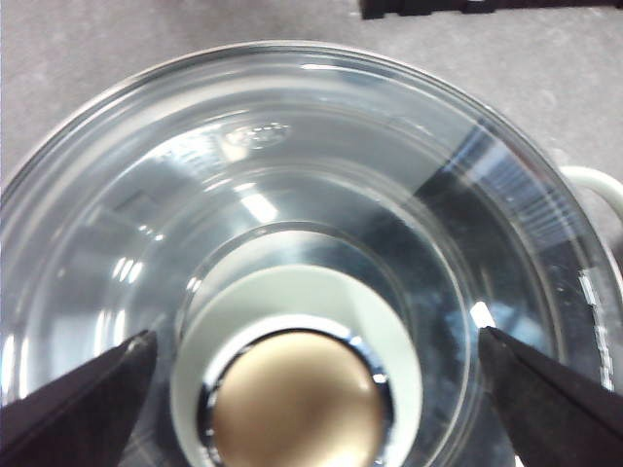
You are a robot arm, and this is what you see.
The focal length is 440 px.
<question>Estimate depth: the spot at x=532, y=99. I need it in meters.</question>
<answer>Close to 0.320 m.</answer>
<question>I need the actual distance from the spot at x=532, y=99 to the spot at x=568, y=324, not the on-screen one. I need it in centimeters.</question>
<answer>I'd say 20.4 cm.</answer>
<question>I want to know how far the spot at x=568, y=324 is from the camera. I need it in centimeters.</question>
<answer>About 17.4 cm.</answer>
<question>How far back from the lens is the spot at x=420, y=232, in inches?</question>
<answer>That's 9.5 in.</answer>
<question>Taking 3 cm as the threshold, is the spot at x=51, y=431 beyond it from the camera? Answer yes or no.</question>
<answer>Yes</answer>
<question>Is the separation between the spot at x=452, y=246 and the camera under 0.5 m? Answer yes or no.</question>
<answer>Yes</answer>
